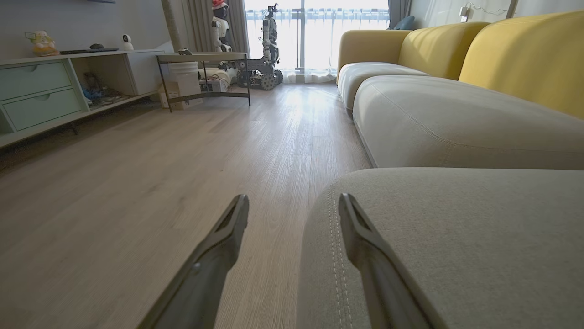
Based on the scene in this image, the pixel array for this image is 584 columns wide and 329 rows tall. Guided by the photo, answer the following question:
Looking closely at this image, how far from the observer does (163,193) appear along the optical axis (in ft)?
2.973

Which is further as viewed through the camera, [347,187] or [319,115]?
[319,115]

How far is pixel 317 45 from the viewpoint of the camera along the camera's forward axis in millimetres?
3444

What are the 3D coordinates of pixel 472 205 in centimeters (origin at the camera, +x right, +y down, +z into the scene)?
(20.7, 4.8, 25.5)

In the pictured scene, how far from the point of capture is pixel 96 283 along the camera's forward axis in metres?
0.555

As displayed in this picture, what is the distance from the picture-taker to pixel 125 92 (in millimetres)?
1834

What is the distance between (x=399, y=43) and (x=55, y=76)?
279.2cm

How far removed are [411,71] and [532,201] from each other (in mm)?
1554

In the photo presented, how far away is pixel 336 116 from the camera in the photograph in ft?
5.989

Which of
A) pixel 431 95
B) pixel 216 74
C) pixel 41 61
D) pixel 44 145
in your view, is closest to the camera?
pixel 431 95

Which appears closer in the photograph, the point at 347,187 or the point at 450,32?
the point at 347,187

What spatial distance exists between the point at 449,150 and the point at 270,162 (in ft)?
2.554

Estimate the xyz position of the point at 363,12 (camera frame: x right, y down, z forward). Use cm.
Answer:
(103.8, -216.1, 320.5)

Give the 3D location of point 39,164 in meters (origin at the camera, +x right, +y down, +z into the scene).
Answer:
(-1.335, 0.006, 1.157)

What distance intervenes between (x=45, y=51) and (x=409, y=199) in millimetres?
2171

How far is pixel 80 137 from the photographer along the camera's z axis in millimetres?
1512

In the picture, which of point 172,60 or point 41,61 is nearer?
point 41,61

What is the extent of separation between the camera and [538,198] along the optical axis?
0.260m

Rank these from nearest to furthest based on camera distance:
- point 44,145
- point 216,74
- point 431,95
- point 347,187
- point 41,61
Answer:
1. point 347,187
2. point 431,95
3. point 41,61
4. point 44,145
5. point 216,74

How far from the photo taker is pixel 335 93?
104.90 inches

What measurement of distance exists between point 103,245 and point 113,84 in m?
1.701

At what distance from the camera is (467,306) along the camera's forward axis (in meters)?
0.157

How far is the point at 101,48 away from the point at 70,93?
60.7cm
